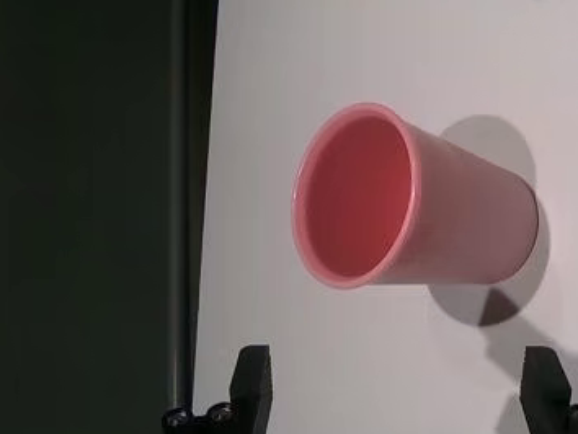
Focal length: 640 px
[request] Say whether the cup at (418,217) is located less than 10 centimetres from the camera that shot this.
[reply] No.
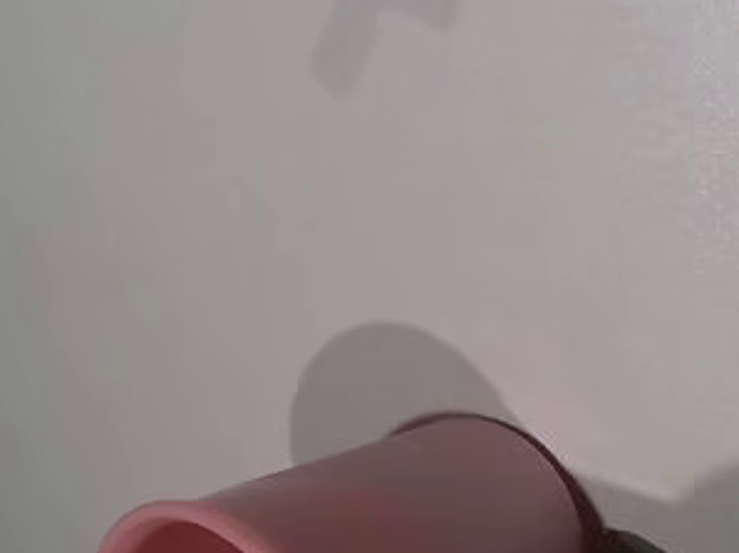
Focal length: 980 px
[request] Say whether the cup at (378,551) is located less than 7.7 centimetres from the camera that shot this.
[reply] No.
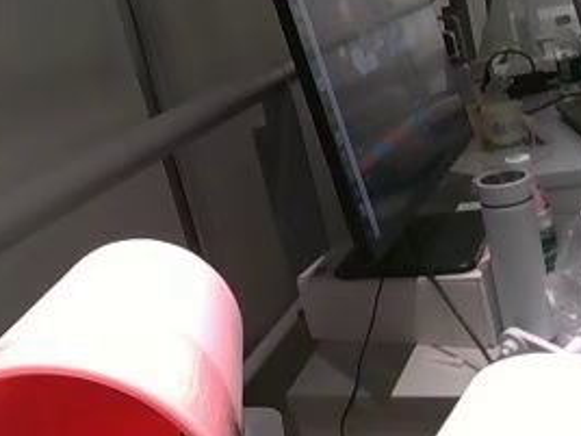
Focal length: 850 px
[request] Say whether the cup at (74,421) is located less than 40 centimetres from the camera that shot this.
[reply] Yes.
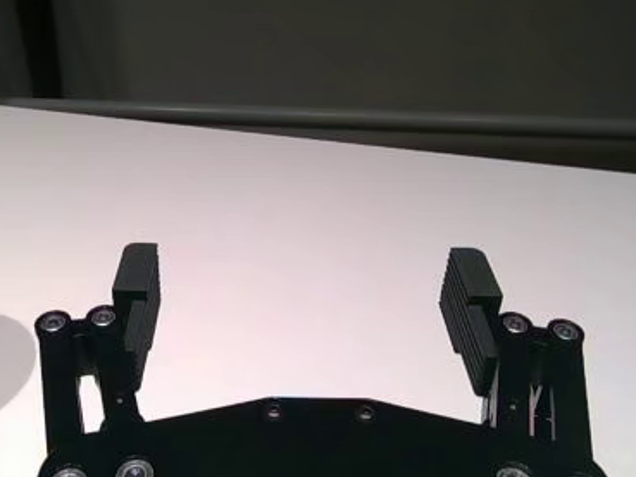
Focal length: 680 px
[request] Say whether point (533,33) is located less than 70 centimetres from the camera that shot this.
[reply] No.
